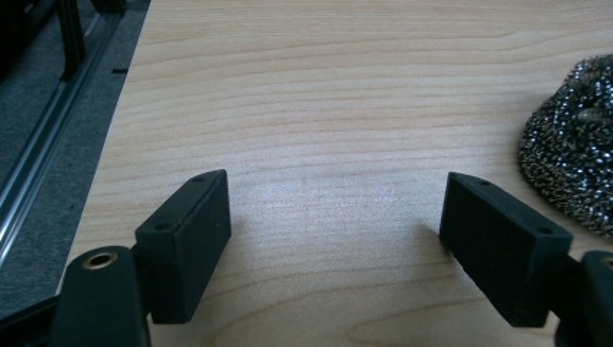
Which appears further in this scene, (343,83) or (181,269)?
(343,83)

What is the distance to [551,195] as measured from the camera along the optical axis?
0.106 meters

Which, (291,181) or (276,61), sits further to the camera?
(276,61)

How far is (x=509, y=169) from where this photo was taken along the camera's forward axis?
0.119 meters

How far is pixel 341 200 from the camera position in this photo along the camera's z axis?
0.113 metres

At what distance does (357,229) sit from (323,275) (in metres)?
0.020

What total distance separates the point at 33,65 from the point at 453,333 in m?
1.536

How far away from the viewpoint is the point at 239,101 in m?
0.134

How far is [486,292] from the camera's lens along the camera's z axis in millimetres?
75

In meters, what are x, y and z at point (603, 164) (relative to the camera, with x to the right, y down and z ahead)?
(0.086, -0.003, 0.090)

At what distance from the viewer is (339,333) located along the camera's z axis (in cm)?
9.2

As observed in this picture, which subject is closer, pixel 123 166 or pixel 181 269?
pixel 181 269

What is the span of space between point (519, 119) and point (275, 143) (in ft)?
0.339

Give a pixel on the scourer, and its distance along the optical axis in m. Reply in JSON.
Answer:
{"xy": [574, 145], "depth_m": 0.096}

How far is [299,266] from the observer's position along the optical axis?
101 millimetres

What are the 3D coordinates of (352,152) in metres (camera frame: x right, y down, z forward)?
(0.018, -0.008, 0.122)

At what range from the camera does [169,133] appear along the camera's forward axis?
0.413 feet
